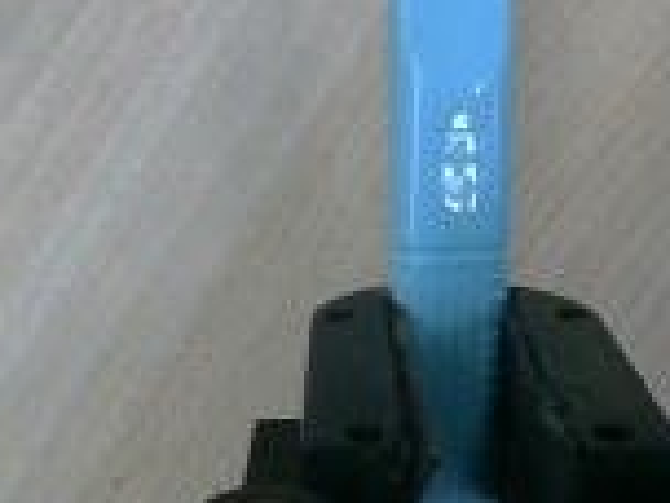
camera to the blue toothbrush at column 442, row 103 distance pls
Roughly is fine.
I'd say 4 in.

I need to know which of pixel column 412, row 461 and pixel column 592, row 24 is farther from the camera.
I think pixel column 592, row 24.

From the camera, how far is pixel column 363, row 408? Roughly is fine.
The depth is 3 in.

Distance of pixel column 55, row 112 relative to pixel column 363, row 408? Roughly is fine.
That's roughly 3 in.

